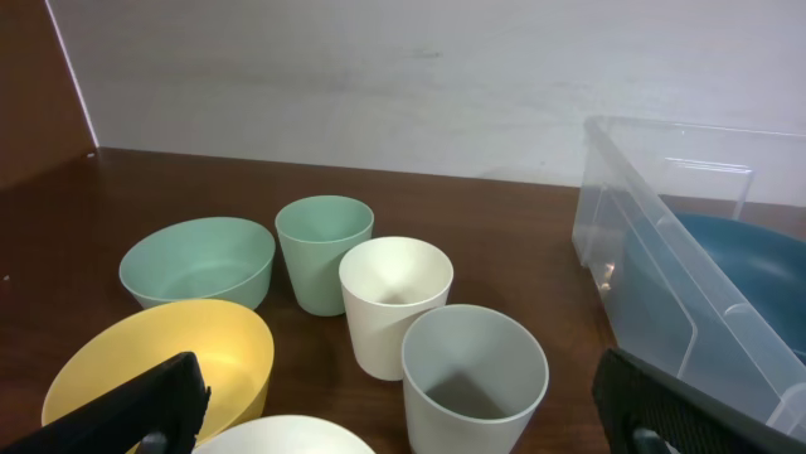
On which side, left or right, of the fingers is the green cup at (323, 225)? left
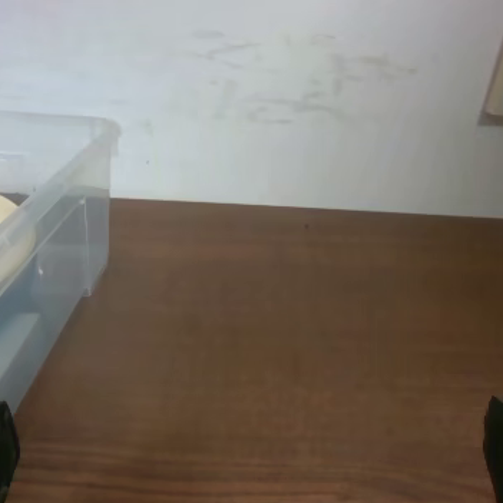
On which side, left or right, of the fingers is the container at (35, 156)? left
